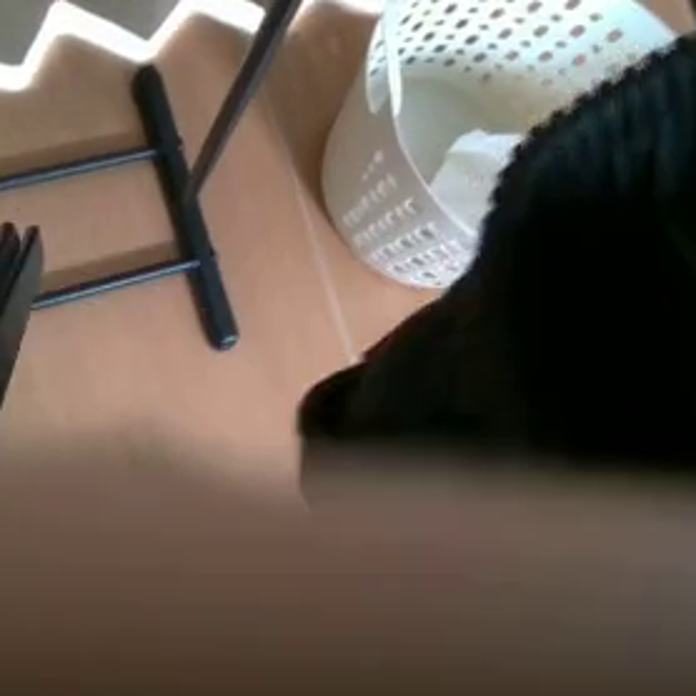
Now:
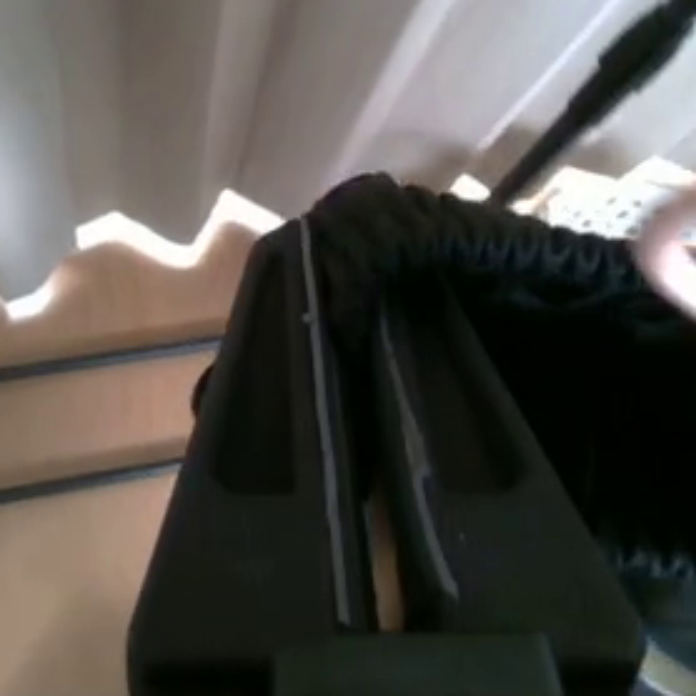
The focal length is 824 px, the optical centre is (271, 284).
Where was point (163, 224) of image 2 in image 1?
out of view
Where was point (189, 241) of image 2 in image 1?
[18, 61]
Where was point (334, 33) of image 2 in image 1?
out of view
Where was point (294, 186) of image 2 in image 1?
out of view
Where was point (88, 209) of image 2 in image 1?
out of view
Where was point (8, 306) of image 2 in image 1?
out of view
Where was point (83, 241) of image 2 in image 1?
out of view
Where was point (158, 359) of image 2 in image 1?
out of view
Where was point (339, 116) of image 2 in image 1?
out of view
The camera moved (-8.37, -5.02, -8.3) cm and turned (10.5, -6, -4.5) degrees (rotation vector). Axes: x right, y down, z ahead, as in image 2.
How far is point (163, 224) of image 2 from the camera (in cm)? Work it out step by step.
Match in image 1: out of view, so can't triangulate
Estimated depth ≈ 126.1 cm
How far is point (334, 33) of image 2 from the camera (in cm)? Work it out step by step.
Match in image 1: out of view, so can't triangulate
Estimated depth ≈ 91.5 cm
